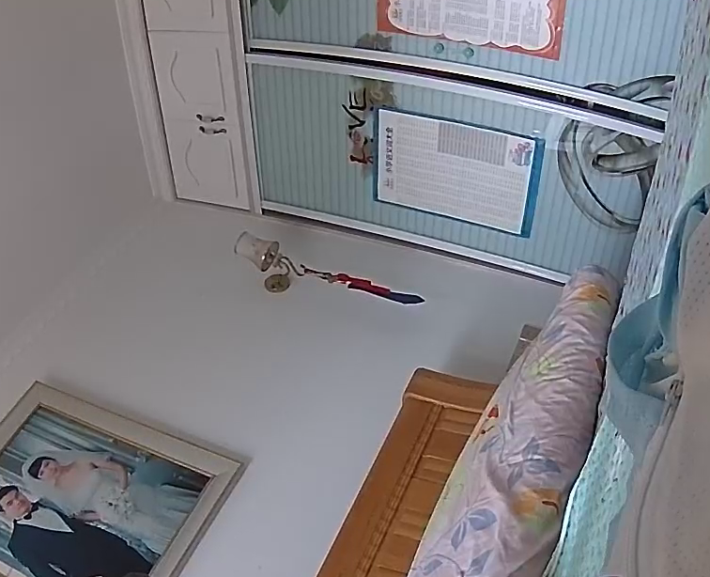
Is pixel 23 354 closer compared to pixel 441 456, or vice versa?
pixel 441 456

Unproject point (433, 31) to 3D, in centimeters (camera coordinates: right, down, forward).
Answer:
(25.5, -88.4, 227.7)

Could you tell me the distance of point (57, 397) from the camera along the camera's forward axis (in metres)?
2.252

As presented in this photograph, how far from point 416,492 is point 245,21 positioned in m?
1.835

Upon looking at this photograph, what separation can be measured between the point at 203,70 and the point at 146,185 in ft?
2.127

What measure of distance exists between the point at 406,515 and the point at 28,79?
77.83 inches

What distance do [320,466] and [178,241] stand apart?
4.212ft

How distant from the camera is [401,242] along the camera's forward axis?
283.3cm

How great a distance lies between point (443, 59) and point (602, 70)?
0.536 m

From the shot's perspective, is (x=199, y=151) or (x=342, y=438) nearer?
(x=342, y=438)

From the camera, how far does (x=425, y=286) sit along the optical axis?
262.5 cm

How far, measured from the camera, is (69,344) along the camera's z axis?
2439 millimetres

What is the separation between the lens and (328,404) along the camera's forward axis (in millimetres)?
2207

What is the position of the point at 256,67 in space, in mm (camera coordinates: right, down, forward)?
(-377, -866, 2619)

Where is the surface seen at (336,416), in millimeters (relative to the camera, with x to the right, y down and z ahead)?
(-58, 398, 2170)

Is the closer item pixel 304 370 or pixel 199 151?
pixel 304 370

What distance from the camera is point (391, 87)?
8.056 feet

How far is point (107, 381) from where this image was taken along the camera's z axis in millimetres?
2307

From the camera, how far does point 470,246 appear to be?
8.923 ft

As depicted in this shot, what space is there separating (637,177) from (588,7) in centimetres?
60.6

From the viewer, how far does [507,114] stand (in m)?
2.331

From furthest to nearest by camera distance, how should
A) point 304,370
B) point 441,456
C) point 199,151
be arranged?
1. point 199,151
2. point 304,370
3. point 441,456

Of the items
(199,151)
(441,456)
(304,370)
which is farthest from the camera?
(199,151)
